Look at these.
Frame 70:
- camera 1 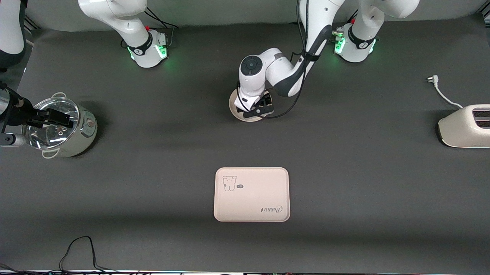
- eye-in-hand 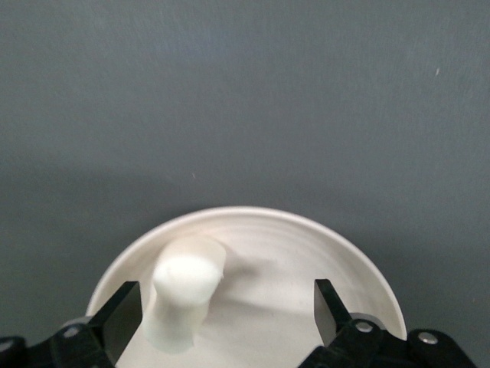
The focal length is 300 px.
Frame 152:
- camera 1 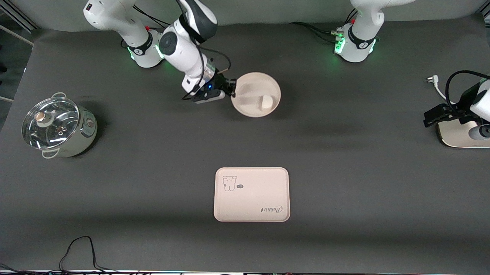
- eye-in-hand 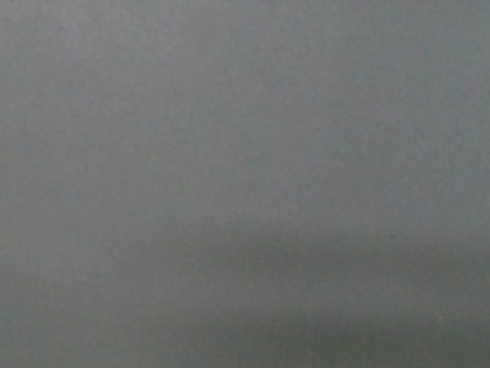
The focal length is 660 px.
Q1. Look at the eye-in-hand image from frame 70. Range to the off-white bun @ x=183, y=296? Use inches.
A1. That's 6.4in.

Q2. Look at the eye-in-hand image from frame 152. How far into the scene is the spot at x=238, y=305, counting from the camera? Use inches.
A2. 22.5in or so.

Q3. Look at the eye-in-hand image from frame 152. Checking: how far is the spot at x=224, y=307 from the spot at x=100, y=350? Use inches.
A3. Just about 4.6in.

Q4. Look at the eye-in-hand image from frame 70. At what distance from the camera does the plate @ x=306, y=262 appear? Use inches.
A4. 7.5in.

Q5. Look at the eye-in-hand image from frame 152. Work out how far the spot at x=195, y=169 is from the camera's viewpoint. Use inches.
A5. That's 21.7in.

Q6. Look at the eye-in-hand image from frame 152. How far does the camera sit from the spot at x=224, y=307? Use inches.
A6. Roughly 22.5in from the viewpoint.

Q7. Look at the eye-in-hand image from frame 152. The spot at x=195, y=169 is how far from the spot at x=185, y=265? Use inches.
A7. Around 3.3in.

